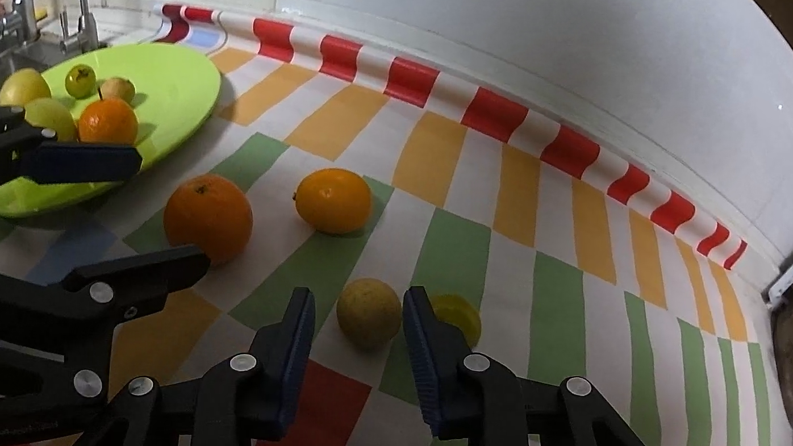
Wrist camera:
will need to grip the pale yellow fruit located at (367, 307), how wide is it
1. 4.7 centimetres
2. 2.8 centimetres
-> 2.
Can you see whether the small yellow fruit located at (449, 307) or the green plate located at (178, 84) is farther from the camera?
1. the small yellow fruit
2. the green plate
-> 2.
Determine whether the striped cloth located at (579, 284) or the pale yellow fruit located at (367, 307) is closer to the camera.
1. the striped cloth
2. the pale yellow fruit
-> 2.
